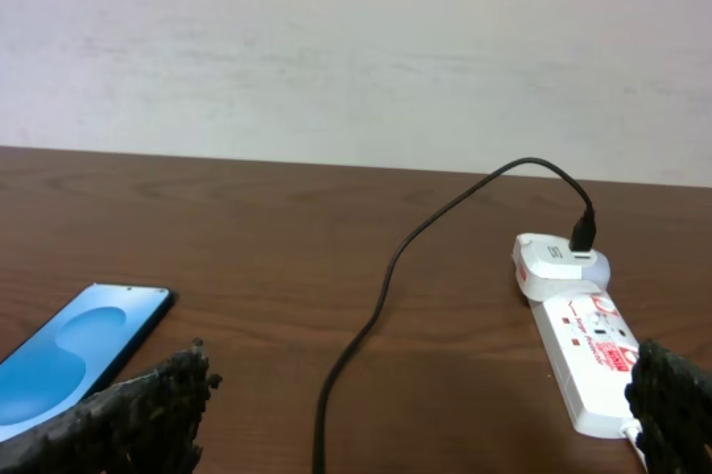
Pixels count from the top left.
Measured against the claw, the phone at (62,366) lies left.
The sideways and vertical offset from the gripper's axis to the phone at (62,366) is 9.0 inches left and 4.9 inches down.
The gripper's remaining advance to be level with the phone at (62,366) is 5.7 inches.
